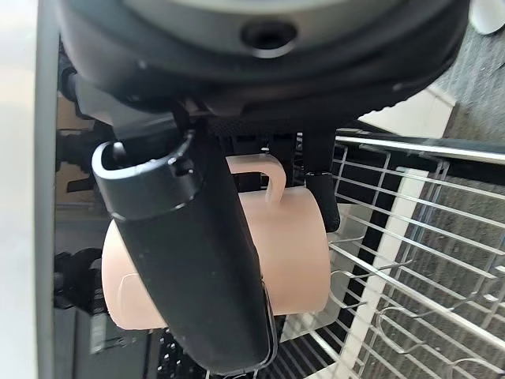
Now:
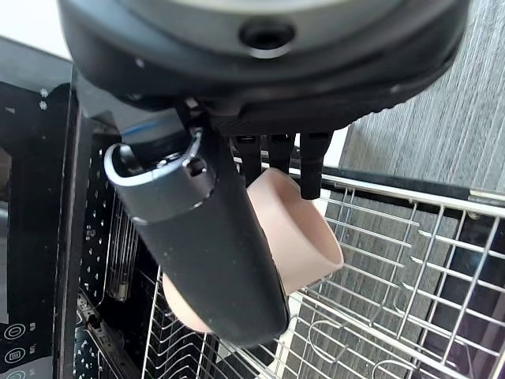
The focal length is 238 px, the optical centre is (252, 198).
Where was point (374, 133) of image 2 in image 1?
[488, 111]
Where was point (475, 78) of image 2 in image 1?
out of view
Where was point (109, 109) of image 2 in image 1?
on the gripper
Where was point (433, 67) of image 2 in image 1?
on the gripper
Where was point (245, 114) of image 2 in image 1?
on the gripper
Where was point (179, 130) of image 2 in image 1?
on the gripper
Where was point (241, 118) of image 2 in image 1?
on the gripper
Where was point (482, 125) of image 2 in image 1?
out of view
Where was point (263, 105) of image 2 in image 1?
on the gripper
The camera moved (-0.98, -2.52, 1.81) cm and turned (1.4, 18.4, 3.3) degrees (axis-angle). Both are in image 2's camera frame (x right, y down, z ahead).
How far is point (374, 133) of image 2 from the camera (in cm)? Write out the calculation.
Match in image 1: (488, 111)
Lens distortion: small
Corrected for the turn = (488, 111) rotated by (-1.4, -18.4, -3.3) degrees = (365, 126)
Disparity in x = 365 - 374 = -9 px, too small to triangulate
Depth: about 62.4 cm
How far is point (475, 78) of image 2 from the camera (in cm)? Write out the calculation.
Match in image 1: out of view, so can't triangulate
Depth: about 49.7 cm
